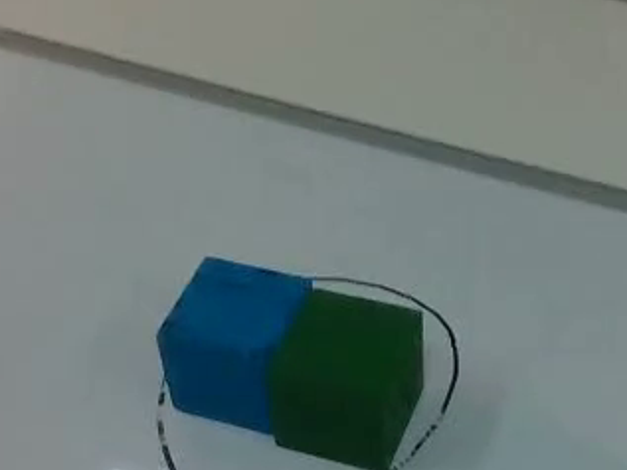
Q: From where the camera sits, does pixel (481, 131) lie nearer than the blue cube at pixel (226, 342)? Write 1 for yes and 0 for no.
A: 0
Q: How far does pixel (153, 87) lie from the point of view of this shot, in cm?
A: 69.9 centimeters
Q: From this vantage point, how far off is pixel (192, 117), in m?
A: 0.675 meters
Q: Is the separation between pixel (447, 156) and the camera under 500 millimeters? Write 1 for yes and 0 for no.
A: 0
